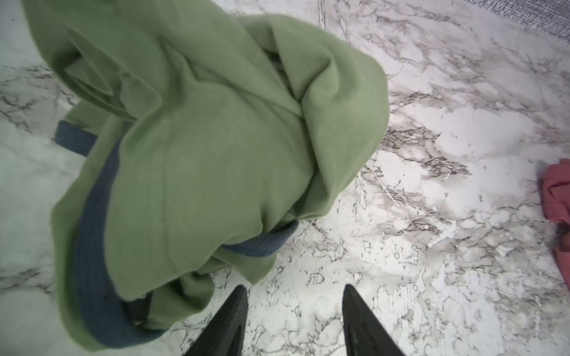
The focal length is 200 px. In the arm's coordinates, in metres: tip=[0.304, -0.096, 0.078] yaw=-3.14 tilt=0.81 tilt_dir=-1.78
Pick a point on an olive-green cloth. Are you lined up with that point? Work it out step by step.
Olive-green cloth: at (250, 103)
Going straight down, the gripper lands at: (271, 279)
Offset right in the picture: about -0.025 m
Offset up in the picture: about 0.081 m
Picture right, in the arm's axes = (cos(yaw), sin(yaw)) = (cos(-3.14), sin(-3.14)) = (-1.000, -0.002)
Picture up, in the arm's axes = (-sin(yaw), cos(yaw)) = (0.002, -1.000)
Move = offset right * picture right + offset up * picture up = -0.025 * (-1.000, -0.002) + 0.081 * (0.002, -1.000) = (0.025, -0.081) m
Goal = tip + move = (0.304, -0.096) + (0.025, -0.081) = (0.329, -0.177) m
Distance to move = sqrt(0.025^2 + (-0.081)^2) = 0.085 m
Lined up (within 0.02 m)? 0.085 >= 0.02, so no
